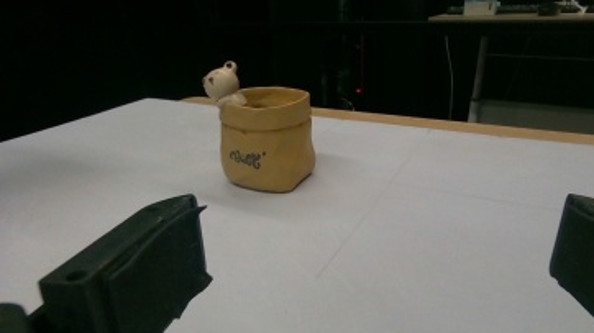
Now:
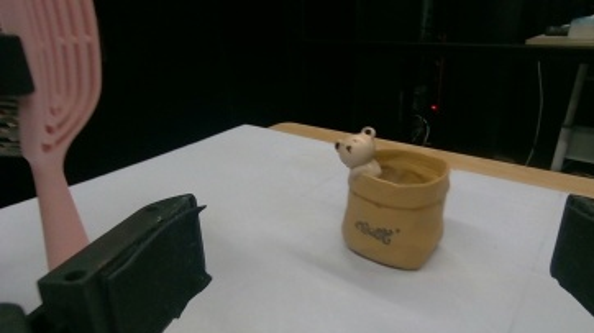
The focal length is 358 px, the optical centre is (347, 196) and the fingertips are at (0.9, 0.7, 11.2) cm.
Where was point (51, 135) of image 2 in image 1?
out of view
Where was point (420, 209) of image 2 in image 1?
[282, 130]
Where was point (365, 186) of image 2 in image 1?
[231, 115]
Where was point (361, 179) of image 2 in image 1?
[227, 109]
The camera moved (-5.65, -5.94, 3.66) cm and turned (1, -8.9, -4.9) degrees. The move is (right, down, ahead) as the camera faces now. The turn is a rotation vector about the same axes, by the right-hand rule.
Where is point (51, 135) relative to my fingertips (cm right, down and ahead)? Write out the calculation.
In image 1: out of view, so can't triangulate
Depth by eye ≈ 17.2 cm
Right of the camera ≈ -14.4 cm
Down from the camera ≈ -3.0 cm
Offset = (right, down, depth) − fingertips = (-14.4, -3.0, 17.2) − (0.9, 0.7, 11.2) = (-15.3, -3.7, 6.0) cm
Between the fingers? no
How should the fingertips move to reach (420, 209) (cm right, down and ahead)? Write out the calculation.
In image 1: (282, 130)
Lens distortion: small
Corrected for the turn = (282, 130) rotated by (-1, 8.9, 4.9) degrees = (344, 135)
Shift in x = 344 − 420 = -76 px
Pixels from centre = 344 − 347 = -3 px
Depth = (focal length × move right − pixels from centre × move ahead) / shift = (358 × (-5.65) − (-3) × 3.66) / (-76) = (-2022.7 − (-10.98)) / (-76) = -2011.72 / (-76) = 26.5 cm
Right of the camera = (x − centre x) × depth / focal length = (420 − 347) × 26.5 / 358 = 5.4 cm
Down from the camera = (y − centre y) × depth / focal length = (209 − 196) × 26.5 / 358 = 1.0 cm
Offset = (right, down, depth) − fingertips = (5.4, 1.0, 26.5) − (0.9, 0.7, 11.2) = (4.5, 0.3, 15.3) cm
Between the fingers? no
